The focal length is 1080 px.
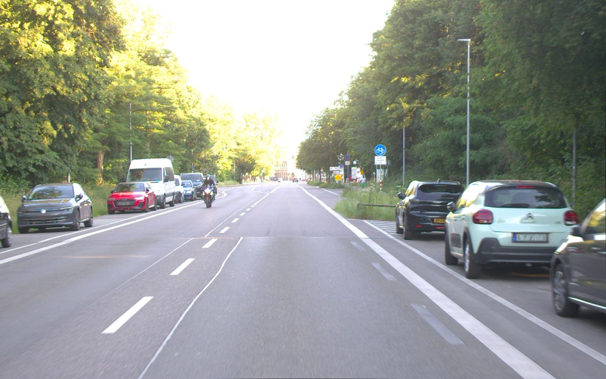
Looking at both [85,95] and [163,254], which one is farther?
[85,95]

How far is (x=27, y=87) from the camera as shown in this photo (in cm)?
5441

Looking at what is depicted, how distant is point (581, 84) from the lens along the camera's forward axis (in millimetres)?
26038

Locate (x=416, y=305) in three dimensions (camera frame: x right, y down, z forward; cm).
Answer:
(136, 140, 1269)

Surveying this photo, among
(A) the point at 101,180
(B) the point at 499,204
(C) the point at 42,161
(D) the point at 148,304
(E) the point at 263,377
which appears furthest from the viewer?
(A) the point at 101,180

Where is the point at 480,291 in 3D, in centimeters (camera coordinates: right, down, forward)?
(241, 140, 1450)

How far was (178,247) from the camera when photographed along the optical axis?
74.0ft

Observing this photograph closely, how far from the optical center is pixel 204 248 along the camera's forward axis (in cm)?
2208

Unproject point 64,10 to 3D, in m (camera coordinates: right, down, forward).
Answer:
(-11.94, -8.77, 54.71)

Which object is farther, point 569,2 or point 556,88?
point 556,88

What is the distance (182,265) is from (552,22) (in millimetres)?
12254

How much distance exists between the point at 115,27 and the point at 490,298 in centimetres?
4618

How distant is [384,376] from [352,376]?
25cm

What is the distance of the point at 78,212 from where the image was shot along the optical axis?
31908 millimetres

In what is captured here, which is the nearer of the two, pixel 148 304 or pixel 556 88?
pixel 148 304

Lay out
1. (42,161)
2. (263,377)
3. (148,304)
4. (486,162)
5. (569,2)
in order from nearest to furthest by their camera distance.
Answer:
(263,377), (148,304), (569,2), (42,161), (486,162)

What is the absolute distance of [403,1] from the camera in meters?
72.7

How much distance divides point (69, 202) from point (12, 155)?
80.8ft

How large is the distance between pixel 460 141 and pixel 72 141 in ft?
77.7

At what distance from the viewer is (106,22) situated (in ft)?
187

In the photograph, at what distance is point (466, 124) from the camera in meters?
64.8

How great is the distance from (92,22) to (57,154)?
26.7 ft

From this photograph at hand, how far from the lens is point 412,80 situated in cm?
7304
